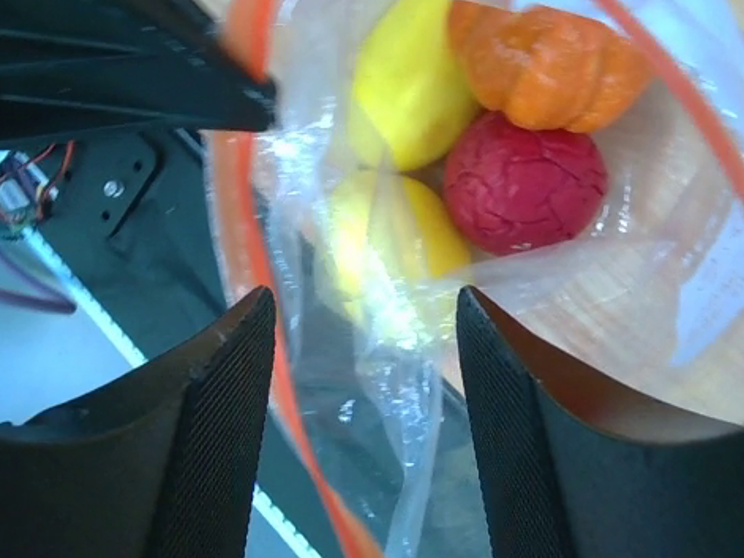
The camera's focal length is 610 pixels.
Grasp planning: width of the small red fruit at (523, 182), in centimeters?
Around 6.5 cm
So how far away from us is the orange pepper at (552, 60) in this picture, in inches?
Around 8.8 in
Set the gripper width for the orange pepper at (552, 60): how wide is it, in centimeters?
Around 4.5 cm
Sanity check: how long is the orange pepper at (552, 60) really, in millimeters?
Around 76 mm
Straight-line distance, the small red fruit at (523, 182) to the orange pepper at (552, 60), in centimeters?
Around 4.7 cm
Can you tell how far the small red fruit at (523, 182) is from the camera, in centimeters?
Around 24.1 cm
